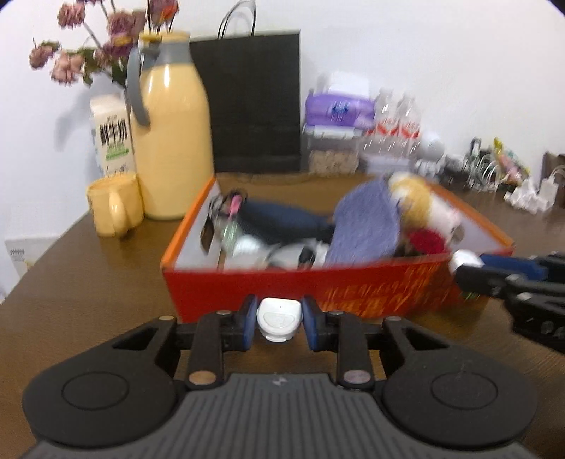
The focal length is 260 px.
How far off is the spot at (116, 250) from whoever took this picture, in inches? Number only.
12.9
So how far is the spot at (396, 132) from the spot at (291, 34), in inches? Number only.
13.4
Please determine how far apart the spot at (253, 39) and the spot at (177, 207) are. Report lengths in inches. Number only.
13.9
How far off is the spot at (126, 358) from whoever took this picture, in inches? Number only.
2.4
Between the spot at (126, 358) and the spot at (116, 250), how far is it, in inches? Number only.
12.9
is the spot at (396, 132) closer than 50 in to the camera
Yes
For this photo, is the spot at (253, 39) or the spot at (82, 320) closer to the camera?
spot at (82, 320)
what is distance of the spot at (177, 207) to the camera
Report lengths in inches. Number only.
15.9
